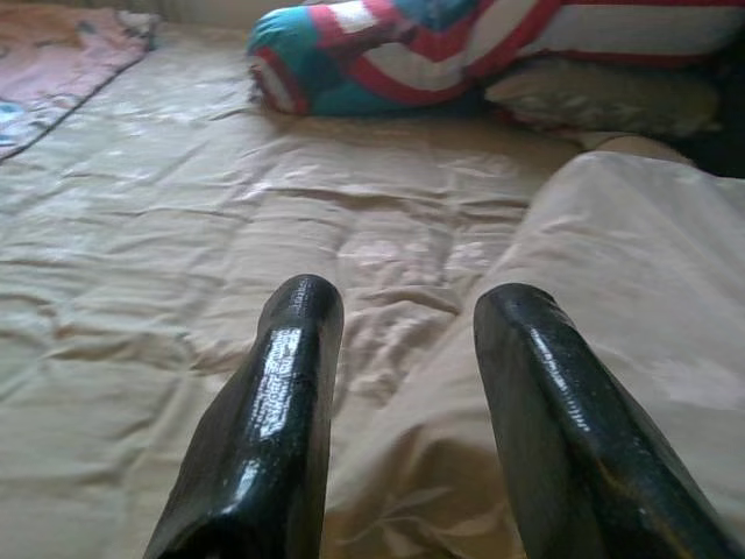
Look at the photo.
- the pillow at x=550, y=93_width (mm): 108
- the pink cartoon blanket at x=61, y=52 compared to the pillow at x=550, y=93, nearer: pillow
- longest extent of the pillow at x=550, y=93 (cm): 41
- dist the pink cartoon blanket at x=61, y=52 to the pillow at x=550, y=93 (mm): 983
